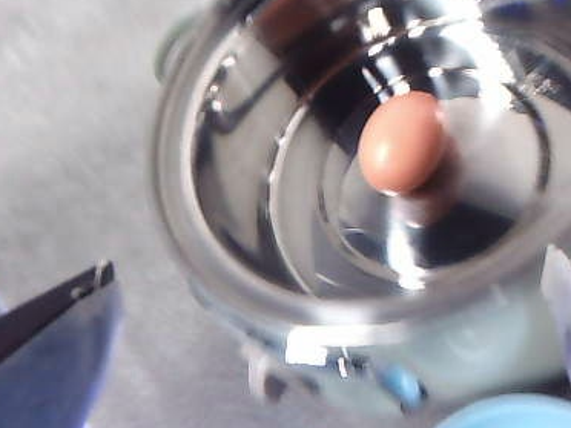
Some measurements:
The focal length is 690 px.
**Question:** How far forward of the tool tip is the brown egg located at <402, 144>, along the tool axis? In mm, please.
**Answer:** 205 millimeters

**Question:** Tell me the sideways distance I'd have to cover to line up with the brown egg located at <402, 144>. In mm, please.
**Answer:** right 32 millimeters

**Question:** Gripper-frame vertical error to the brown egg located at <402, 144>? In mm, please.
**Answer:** down 51 millimeters

